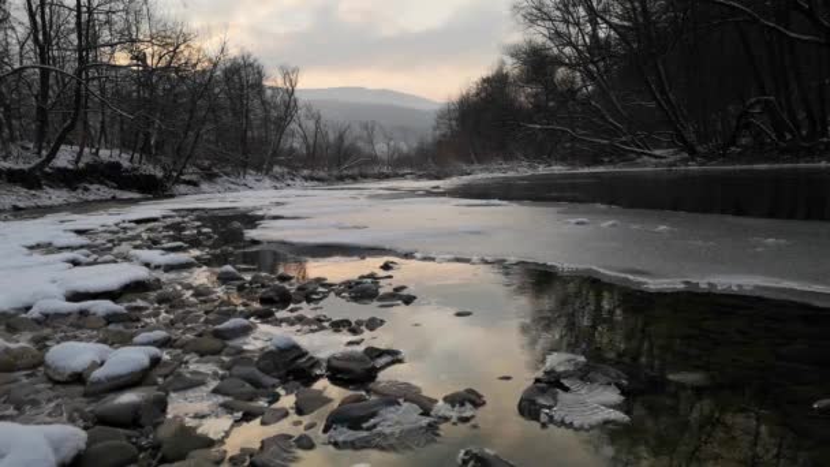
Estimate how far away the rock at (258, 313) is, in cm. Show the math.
Edge pixels: (245, 313), (274, 313)
Actual size ≈ 26.2 cm
Size in pixels = 274 - 245 = 29 px
Focal length ≈ 540 px
Depth = focal length * actual size / size in pixels = 540 * 26.2 / 29 = 487.9 cm
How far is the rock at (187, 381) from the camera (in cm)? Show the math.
Edge pixels: (162, 384), (207, 381)
Actual size ≈ 28.3 cm
Size in pixels = sqrt((207 - 162)^2 + (384 - 381)^2) = 45 px
Depth = focal length * actual size / size in pixels = 540 * 28.3 / 45 = 339.6 cm
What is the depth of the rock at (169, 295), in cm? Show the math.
Edge pixels: (154, 298), (183, 294)
Actual size ≈ 30.0 cm
Size in pixels = sqrt((183 - 154)^2 + (298 - 294)^2) = 29 px
Depth = focal length * actual size / size in pixels = 540 * 30.0 / 29 = 558.6 cm
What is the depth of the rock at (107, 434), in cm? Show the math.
Edge pixels: (87, 440), (128, 435)
Actual size ≈ 20.4 cm
Size in pixels = sqrt((128 - 87)^2 + (440 - 435)^2) = 41 px
Depth = focal length * actual size / size in pixels = 540 * 20.4 / 41 = 268.7 cm
